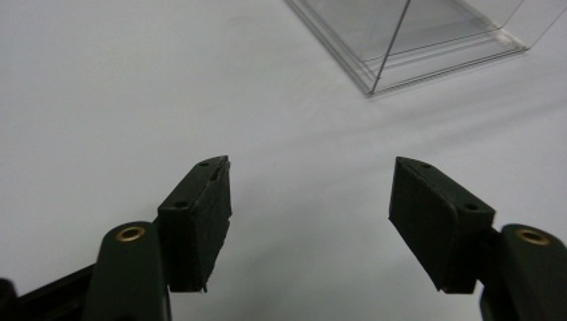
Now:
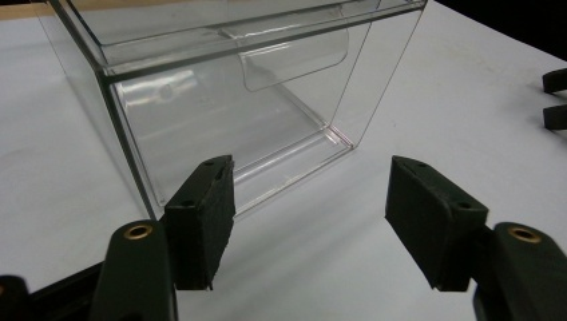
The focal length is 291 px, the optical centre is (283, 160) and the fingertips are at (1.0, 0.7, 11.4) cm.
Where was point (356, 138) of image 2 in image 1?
[530, 41]
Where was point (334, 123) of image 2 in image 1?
[508, 26]
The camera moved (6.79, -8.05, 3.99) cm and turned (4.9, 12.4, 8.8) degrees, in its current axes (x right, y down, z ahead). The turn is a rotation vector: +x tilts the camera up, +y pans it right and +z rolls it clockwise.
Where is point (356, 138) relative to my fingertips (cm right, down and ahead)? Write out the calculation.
In image 1: (530, 41)
Lens distortion: small
Without the rotation = (530, 41) rotated by (-4.9, -12.4, -8.8) degrees = (417, 56)
Parallax in y = 56 - 138 = -82 px
Pixels from centre = 56 - 160 = -104 px
Depth = (focal length * move down - pixels from centre * move ahead) / parallax = (291 * (-8.05) - (-104) * 3.99) / (-82) = (-2342.55 - (-414.96)) / (-82) = -1927.59 / (-82) = 23.5 cm
Right of the camera = (x - centre x) * depth / focal length = (356 - 283) * 23.5 / 291 = 5.9 cm
Down from the camera = (y - centre y) * depth / focal length = (138 - 160) * 23.5 / 291 = -1.8 cm
Offset = (right, down, depth) - fingertips = (5.9, -1.8, 23.5) - (1.0, 0.7, 11.4) = (4.9, -2.5, 12.1) cm
If I closed now, would that point be between the fingertips? no
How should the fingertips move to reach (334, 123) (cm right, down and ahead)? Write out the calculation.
In image 1: (508, 26)
Lens distortion: small
Without the rotation = (508, 26) rotated by (-4.9, -12.4, -8.8) degrees = (398, 45)
Parallax in y = 45 - 123 = -78 px
Pixels from centre = 45 - 160 = -115 px
Depth = (focal length * move down - pixels from centre * move ahead) / parallax = (291 * (-8.05) - (-115) * 3.99) / (-78) = (-2342.55 - (-458.85)) / (-78) = -1883.7 / (-78) = 24.2 cm
Right of the camera = (x - centre x) * depth / focal length = (334 - 283) * 24.2 / 291 = 4.2 cm
Down from the camera = (y - centre y) * depth / focal length = (123 - 160) * 24.2 / 291 = -3.1 cm
Offset = (right, down, depth) - fingertips = (4.2, -3.1, 24.2) - (1.0, 0.7, 11.4) = (3.2, -3.8, 12.8) cm
If I closed now, would that point be between the fingertips? no
